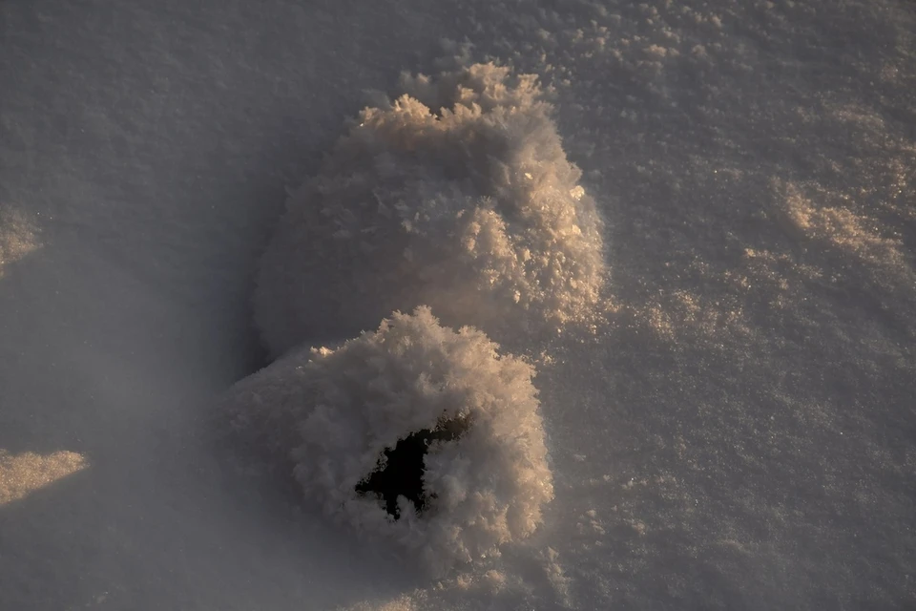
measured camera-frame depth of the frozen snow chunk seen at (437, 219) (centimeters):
104
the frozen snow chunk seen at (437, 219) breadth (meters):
0.31
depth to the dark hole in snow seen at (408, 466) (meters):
0.97
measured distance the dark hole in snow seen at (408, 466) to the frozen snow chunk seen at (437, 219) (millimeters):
220
